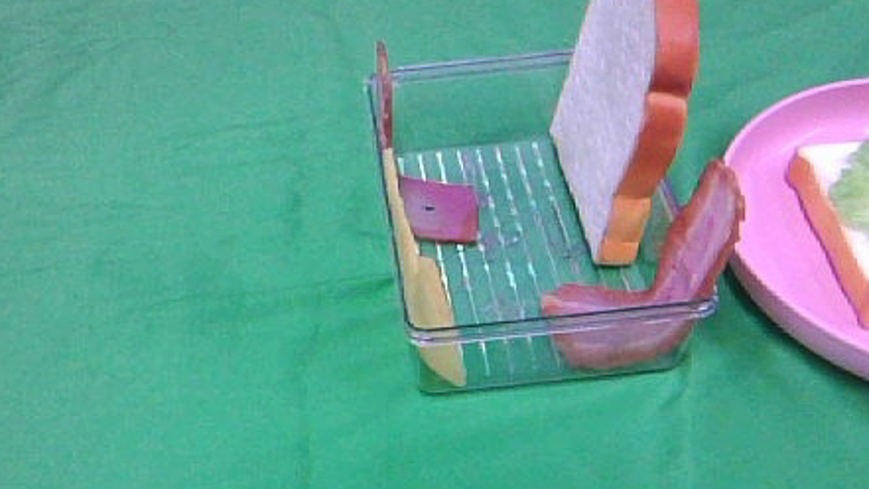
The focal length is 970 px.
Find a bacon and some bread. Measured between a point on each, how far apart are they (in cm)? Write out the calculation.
Bacon: pixel (702, 235), depth ≈ 41.4 cm
Bread: pixel (619, 117), depth ≈ 44.9 cm
Gap in the image plane ≈ 6.4 cm
Depth gap = 44.9 - 41.4 = 3.5 cm
Distance = √(gap in the image plane² + depth gap²) = √(6.4² + 3.5²) = 7.3 cm
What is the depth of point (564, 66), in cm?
52.2
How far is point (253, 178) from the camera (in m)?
0.55
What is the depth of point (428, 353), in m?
0.43
